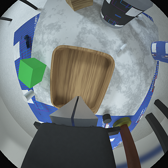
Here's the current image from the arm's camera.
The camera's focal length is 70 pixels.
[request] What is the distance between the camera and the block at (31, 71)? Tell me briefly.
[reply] 10.9 cm, roughly.
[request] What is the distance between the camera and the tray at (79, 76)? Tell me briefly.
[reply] 16.1 cm, roughly.
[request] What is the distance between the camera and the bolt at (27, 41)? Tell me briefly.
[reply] 12.0 cm, roughly.
